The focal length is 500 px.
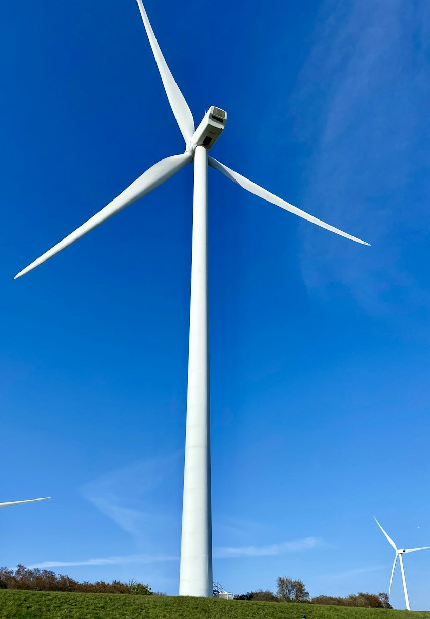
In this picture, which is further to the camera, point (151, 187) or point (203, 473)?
point (151, 187)

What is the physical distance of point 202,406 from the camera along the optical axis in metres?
35.8

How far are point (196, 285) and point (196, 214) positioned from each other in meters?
7.70

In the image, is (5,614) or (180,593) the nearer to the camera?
(5,614)

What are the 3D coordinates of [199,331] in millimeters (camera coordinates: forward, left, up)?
(38792, 1193, -1688)

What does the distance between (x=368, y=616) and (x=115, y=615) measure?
23.7 metres

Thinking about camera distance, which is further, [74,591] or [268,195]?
[268,195]

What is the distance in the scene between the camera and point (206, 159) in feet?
160

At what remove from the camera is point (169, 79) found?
5030 cm

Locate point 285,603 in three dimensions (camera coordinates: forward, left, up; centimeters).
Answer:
(3663, -526, -2196)

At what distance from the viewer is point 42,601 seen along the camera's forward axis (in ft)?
85.2

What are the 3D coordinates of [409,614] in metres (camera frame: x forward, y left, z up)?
(45.87, -18.13, -28.41)

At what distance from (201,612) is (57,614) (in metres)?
8.38

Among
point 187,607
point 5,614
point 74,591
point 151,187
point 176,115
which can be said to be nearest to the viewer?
point 5,614

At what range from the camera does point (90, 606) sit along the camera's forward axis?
2662 cm

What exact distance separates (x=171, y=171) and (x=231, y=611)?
35.9 m

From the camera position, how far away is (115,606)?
27.4 metres

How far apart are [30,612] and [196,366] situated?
18650mm

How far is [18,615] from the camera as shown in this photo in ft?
78.1

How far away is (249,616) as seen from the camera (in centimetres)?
3034

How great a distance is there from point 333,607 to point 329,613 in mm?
2303

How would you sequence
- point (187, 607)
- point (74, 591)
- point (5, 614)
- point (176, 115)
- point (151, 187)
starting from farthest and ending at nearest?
point (176, 115) → point (151, 187) → point (74, 591) → point (187, 607) → point (5, 614)

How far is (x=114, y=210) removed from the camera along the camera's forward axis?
40763 millimetres
